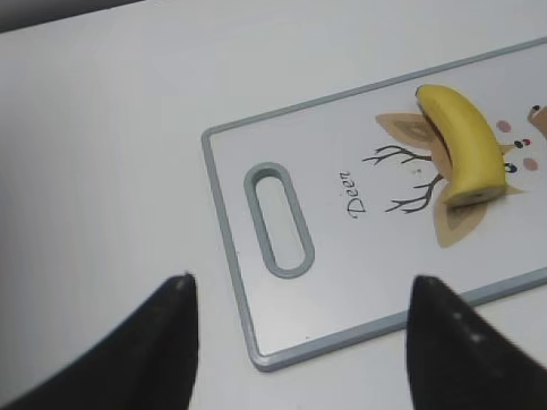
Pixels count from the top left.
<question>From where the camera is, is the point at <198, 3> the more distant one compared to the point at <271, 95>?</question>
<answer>yep</answer>
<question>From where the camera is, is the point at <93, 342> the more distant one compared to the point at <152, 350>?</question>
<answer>yep</answer>
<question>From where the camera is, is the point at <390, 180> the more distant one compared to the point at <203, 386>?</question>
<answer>yep</answer>
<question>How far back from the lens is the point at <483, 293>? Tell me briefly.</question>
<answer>The z-distance from the camera to the point at <483, 293> is 393 millimeters.</answer>
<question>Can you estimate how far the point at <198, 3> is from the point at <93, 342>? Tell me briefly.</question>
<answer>Taking depth into account, the point at <93, 342> and the point at <198, 3> are 374 millimeters apart.</answer>
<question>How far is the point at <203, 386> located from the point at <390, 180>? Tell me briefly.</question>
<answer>The Euclidean distance from the point at <203, 386> to the point at <390, 180> measures 208 millimeters.</answer>
